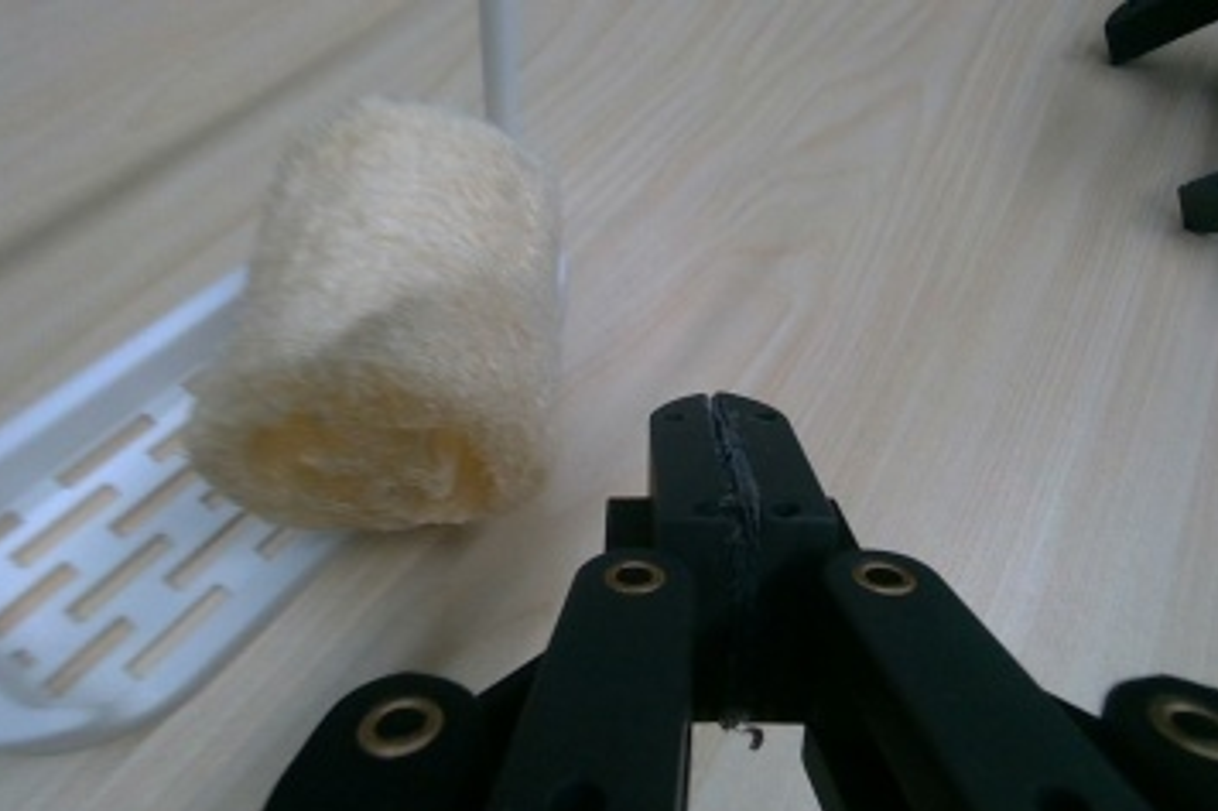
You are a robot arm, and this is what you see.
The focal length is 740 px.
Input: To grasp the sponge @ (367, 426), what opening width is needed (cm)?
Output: Approximately 5.6 cm
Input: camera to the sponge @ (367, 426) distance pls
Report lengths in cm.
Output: Approximately 12.7 cm
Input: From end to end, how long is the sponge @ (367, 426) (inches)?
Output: Approximately 3.3 in
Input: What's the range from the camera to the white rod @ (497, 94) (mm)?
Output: Approximately 167 mm
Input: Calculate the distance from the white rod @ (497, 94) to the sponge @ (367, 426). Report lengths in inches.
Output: Approximately 3.4 in
